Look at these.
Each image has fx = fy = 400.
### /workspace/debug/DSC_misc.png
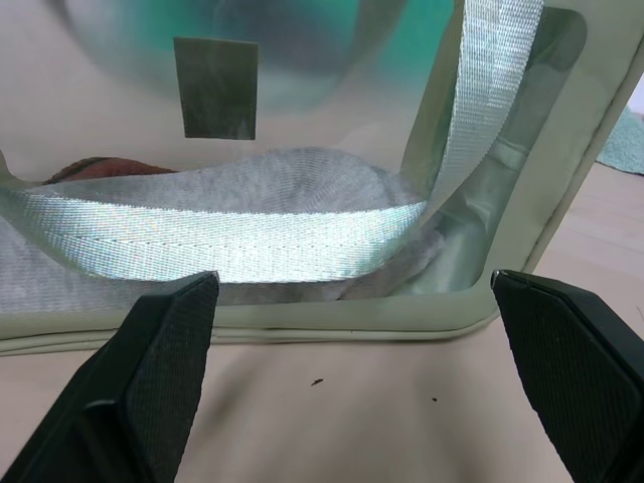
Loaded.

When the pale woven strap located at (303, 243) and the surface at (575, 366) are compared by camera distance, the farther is the pale woven strap located at (303, 243).
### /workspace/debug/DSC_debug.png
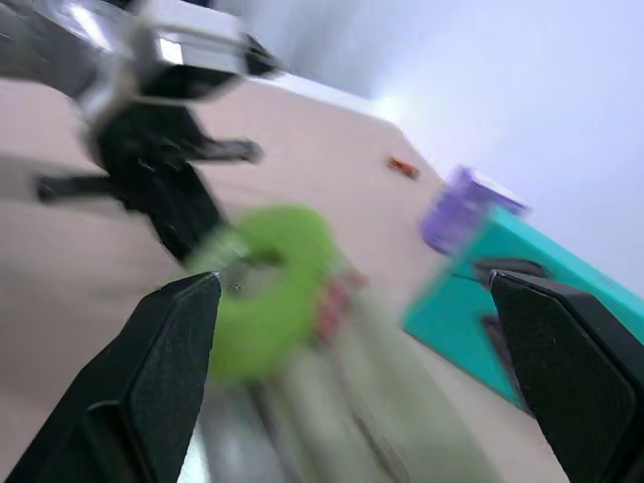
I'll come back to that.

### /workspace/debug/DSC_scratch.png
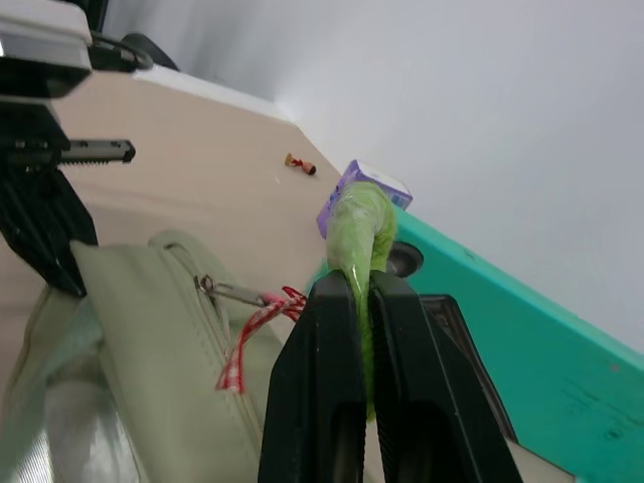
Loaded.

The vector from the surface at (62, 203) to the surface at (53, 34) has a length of 3.0 inches.
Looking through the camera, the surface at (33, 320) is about 7.1 inches away.
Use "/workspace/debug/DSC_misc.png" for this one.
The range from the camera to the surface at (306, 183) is 6.1 inches.
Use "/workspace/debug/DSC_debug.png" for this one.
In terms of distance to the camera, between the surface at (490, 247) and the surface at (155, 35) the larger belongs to the surface at (490, 247).
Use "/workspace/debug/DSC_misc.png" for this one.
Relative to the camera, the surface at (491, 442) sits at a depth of 5.3 inches.
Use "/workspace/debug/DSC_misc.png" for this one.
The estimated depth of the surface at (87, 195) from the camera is 5.9 inches.
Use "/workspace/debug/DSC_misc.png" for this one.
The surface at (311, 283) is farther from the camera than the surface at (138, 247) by 0.9 inches.
